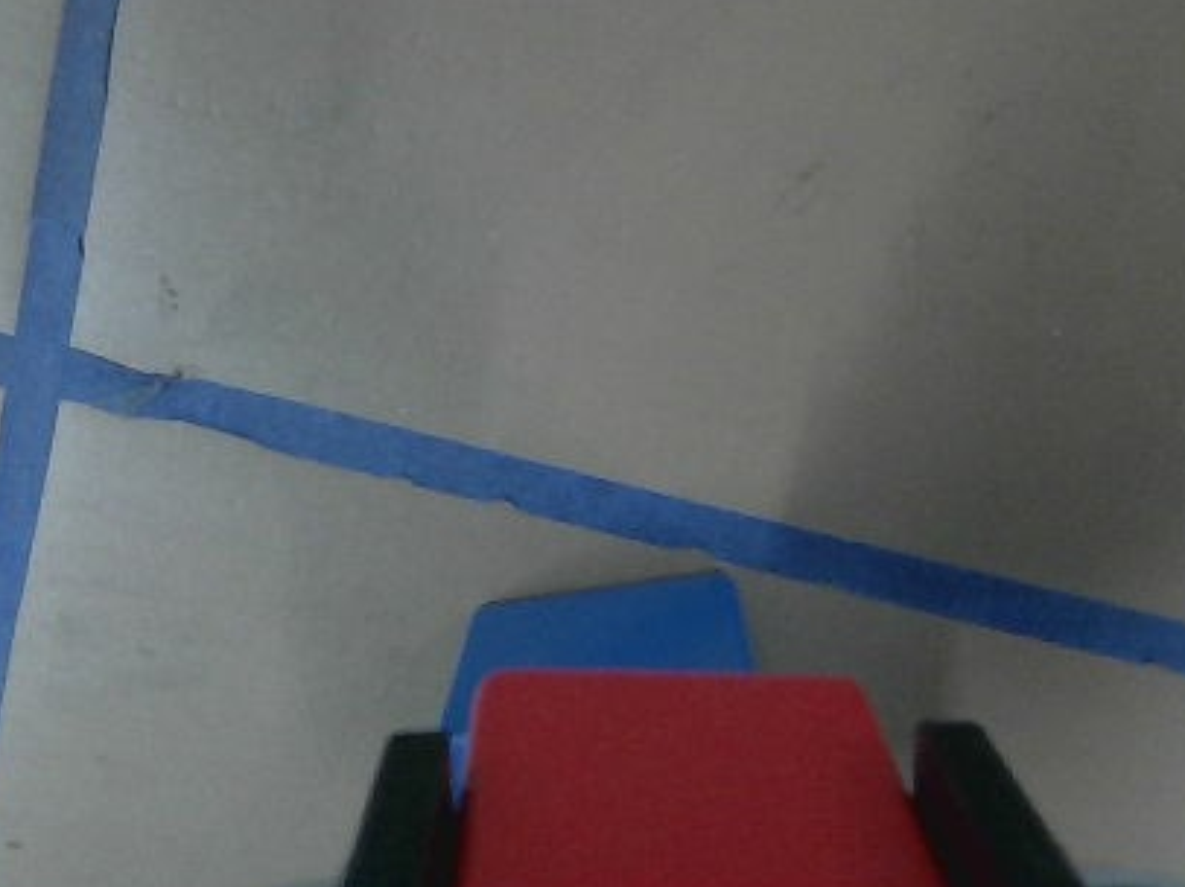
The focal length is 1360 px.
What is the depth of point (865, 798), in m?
0.15
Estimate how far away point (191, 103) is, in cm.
23.2
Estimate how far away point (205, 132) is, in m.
0.23
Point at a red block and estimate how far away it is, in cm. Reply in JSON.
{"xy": [696, 844], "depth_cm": 13.7}
